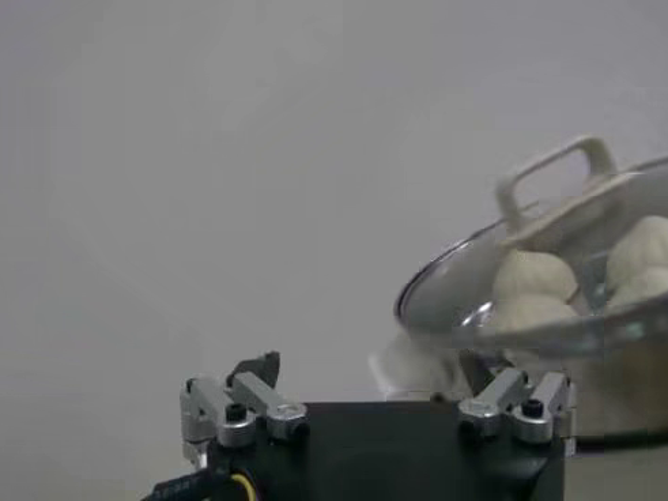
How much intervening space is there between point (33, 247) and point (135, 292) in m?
0.136

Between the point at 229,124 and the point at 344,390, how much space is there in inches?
15.85

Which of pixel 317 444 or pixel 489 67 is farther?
pixel 489 67

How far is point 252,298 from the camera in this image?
0.620 meters

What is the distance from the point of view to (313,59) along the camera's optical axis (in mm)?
612

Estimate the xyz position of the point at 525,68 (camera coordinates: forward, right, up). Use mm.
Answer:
(654, 282, 266)

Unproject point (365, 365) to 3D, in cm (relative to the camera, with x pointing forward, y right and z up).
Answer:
(64.9, 4.6, -16.7)

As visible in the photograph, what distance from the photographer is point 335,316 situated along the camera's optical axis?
0.638 meters

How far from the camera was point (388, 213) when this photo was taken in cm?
63.8

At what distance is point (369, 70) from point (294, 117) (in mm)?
124

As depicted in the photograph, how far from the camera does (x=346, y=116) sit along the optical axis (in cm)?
62.1

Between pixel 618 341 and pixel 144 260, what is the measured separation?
0.549 metres

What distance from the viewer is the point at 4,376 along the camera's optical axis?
0.582 m

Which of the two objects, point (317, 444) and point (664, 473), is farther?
point (664, 473)

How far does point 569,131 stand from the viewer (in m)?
0.670

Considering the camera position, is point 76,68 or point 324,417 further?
point 76,68

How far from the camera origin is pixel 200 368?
0.617m

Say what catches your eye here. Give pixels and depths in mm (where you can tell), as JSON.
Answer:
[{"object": "baozi", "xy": [665, 249]}, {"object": "cover", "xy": [558, 170], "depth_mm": 665}]
